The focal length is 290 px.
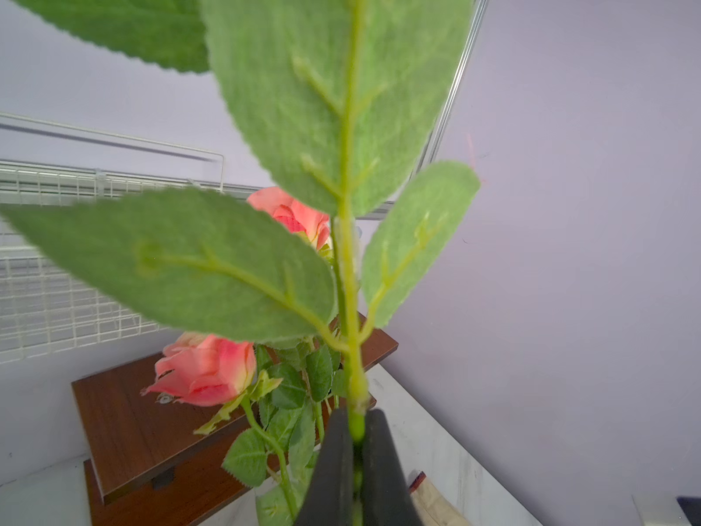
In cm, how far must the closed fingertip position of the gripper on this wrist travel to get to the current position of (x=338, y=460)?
2.9

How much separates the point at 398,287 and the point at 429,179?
29 millimetres

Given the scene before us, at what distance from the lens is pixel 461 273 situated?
2.058ft

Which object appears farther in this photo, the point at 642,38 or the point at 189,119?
the point at 642,38

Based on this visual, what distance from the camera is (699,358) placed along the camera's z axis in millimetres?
382

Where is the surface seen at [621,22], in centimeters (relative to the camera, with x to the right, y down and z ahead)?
(38.4, -32.0, 39.7)

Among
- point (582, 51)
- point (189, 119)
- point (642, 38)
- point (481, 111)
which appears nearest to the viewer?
point (189, 119)

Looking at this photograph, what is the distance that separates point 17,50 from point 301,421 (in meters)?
0.38

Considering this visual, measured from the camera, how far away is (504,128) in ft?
1.75

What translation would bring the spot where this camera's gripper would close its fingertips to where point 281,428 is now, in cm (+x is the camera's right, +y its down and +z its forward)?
(-5.9, 7.3, 14.3)

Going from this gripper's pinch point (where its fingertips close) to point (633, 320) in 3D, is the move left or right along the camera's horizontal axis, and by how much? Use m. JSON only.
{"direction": "right", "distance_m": 0.425}

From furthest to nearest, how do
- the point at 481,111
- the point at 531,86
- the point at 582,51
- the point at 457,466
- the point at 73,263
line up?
the point at 457,466, the point at 481,111, the point at 531,86, the point at 582,51, the point at 73,263

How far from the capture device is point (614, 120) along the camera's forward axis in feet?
1.36

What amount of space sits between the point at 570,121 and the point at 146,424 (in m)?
0.71

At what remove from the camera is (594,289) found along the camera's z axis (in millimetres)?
459

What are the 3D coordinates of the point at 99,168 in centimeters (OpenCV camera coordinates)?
(-26.3, -9.3, 32.1)

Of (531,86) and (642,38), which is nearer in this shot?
(642,38)

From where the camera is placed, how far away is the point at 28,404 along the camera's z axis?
1.232 feet

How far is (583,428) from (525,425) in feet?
0.32

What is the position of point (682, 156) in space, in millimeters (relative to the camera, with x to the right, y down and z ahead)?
(443, -132, 371)

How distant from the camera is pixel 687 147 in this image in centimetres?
36.8

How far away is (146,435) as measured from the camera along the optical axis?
1.108 ft

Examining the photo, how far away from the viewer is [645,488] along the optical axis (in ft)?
1.44

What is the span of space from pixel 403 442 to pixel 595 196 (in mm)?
549

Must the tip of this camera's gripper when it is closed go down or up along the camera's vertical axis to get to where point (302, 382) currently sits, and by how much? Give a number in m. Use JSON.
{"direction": "down", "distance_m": 0.045}

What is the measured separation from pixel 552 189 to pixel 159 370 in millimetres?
577

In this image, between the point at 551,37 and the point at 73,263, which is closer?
the point at 73,263
